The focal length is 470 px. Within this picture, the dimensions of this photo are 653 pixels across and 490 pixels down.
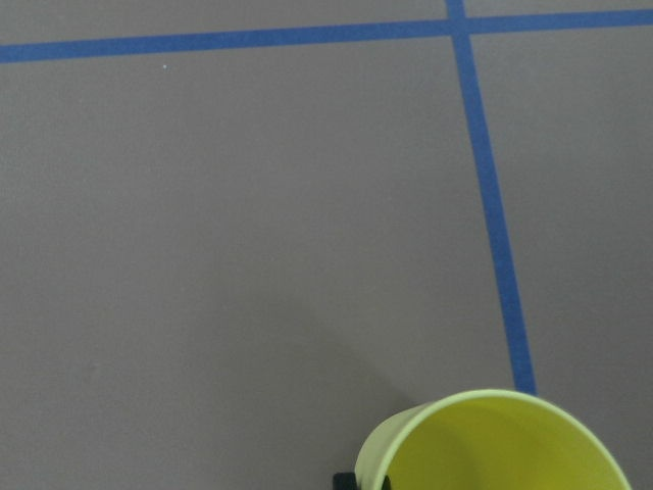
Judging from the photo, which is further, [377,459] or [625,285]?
[625,285]

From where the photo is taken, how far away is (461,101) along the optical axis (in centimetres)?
25.4

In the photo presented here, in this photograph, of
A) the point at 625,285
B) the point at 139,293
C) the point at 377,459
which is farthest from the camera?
the point at 625,285

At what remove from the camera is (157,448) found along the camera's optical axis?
20.9 cm

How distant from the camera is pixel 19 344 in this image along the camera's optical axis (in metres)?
0.213

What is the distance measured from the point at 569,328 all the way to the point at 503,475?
0.080 metres

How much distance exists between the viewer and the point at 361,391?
0.221 m

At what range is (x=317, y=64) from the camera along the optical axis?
251 millimetres

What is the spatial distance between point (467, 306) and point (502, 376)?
36 mm

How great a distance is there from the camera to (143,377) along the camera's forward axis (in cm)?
21.4

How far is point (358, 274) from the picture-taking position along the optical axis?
9.11 inches

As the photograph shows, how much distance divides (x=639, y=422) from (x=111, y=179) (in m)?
0.282

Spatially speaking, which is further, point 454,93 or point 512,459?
point 454,93

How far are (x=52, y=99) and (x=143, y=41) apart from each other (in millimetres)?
54

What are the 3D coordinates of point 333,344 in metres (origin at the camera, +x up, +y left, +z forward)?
(-0.046, -0.003, 0.224)

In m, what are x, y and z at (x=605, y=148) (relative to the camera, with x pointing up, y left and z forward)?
(0.054, -0.150, 0.256)

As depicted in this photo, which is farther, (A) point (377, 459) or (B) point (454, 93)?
(B) point (454, 93)

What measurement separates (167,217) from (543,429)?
18.4 cm

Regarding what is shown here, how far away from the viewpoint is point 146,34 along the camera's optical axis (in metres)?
0.247

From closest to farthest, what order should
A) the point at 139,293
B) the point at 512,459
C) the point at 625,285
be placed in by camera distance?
the point at 512,459 < the point at 139,293 < the point at 625,285

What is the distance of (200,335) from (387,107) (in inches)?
5.85

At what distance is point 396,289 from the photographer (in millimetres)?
232

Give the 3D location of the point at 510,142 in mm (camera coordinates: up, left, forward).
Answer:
(56, -97, 252)
